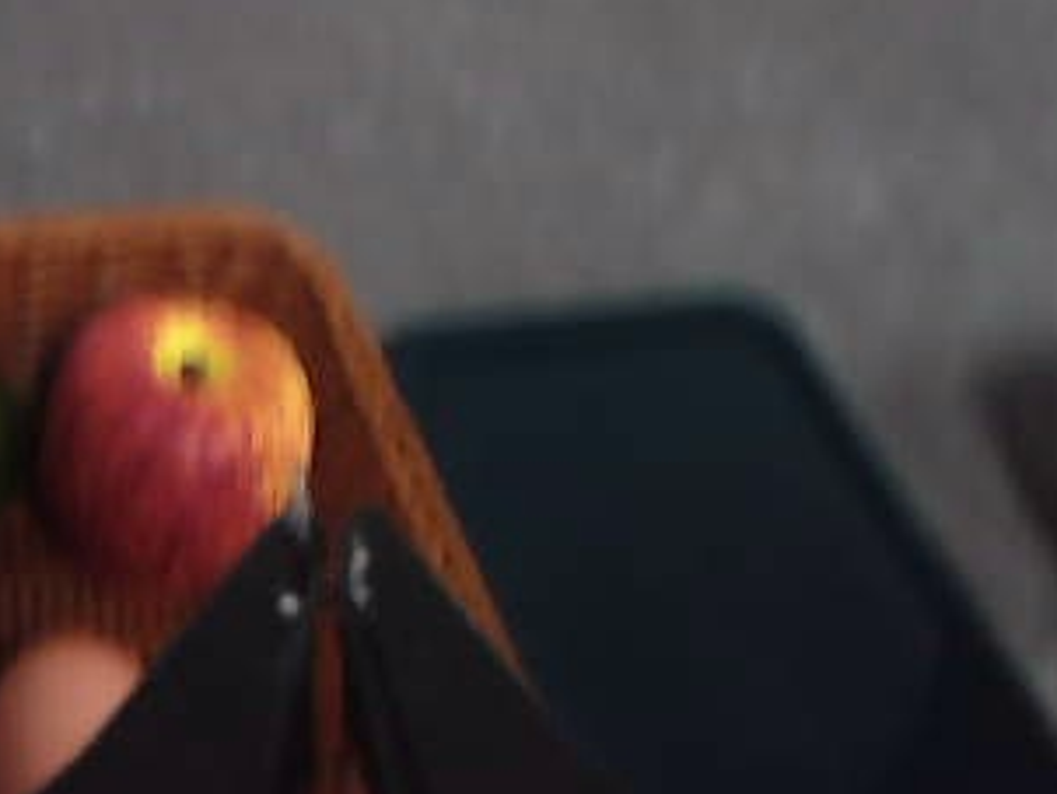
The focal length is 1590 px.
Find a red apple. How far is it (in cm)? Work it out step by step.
Location: (176, 445)
Opposite edges: (134, 577), (216, 303)
Size in pixels = √((216 - 134)² + (577 - 303)²) = 286 px
True size ≈ 7.3 cm
Distance from the camera = focal length · true size / size in pixels = 1590 · 7.3 / 286 = 40.6 cm
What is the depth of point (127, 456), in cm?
38.4
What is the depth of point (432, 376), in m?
0.520
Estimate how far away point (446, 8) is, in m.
0.675
